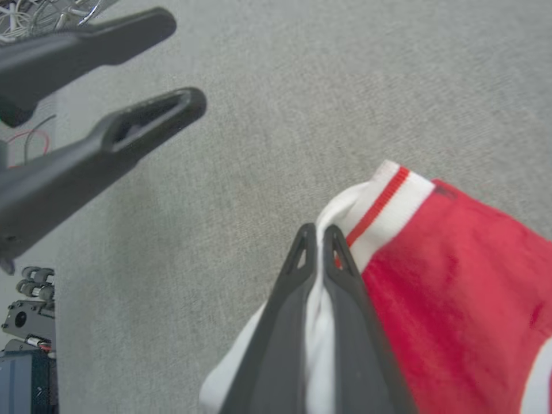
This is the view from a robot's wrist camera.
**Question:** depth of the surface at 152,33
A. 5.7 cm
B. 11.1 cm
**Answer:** B. 11.1 cm

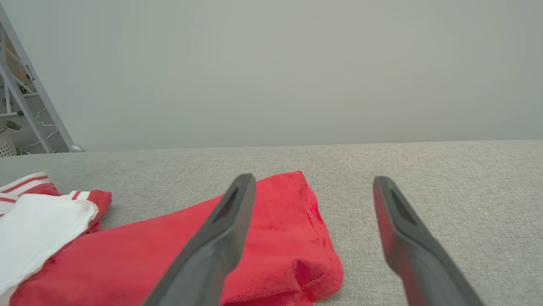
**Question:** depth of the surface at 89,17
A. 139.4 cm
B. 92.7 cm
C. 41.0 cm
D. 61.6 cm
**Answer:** D. 61.6 cm

